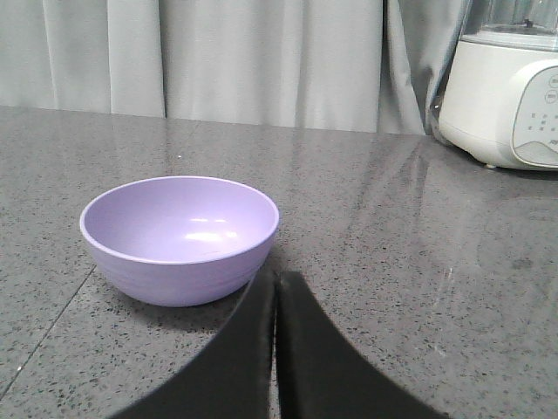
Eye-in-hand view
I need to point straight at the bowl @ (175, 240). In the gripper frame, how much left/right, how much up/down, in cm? It's 7.9 centimeters to the left and 8.5 centimeters down.
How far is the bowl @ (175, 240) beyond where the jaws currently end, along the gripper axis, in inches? About 8.1 inches.
